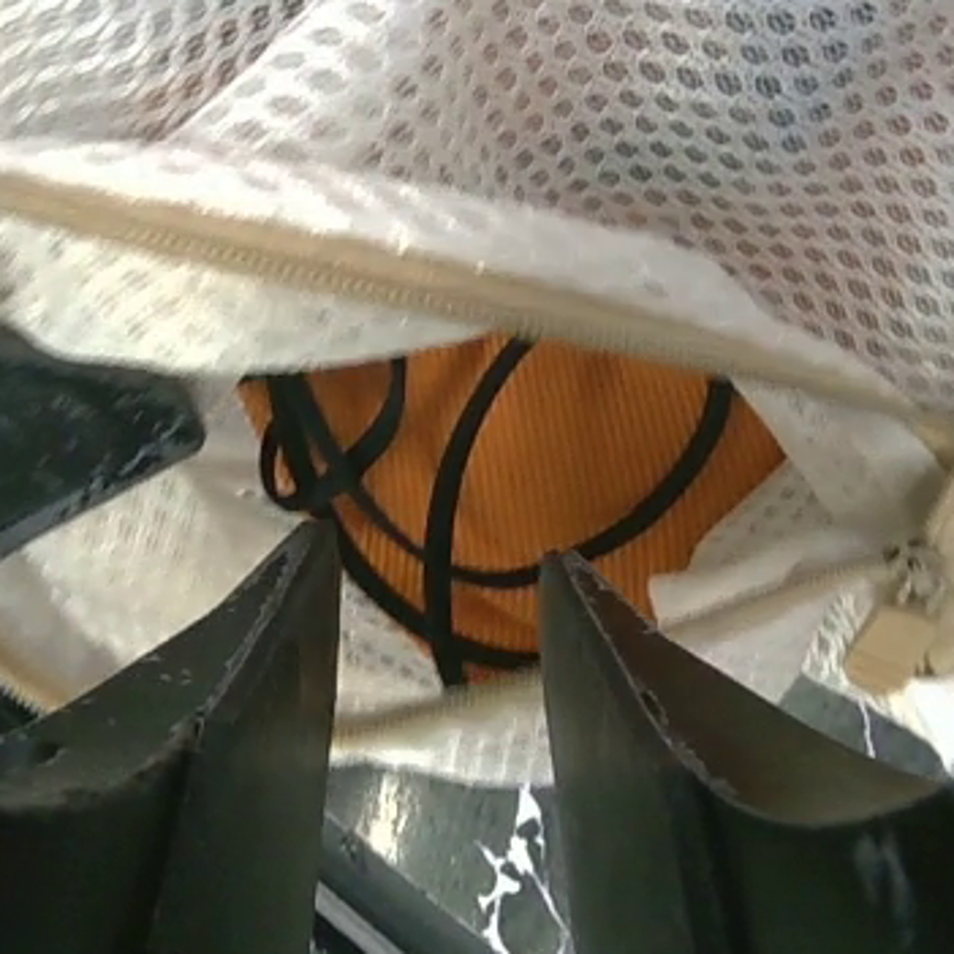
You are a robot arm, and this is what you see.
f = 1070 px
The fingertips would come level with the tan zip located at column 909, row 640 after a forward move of 7 millimetres.
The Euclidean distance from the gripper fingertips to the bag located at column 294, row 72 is 68 millimetres.
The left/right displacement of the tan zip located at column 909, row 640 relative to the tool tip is 80 millimetres right.
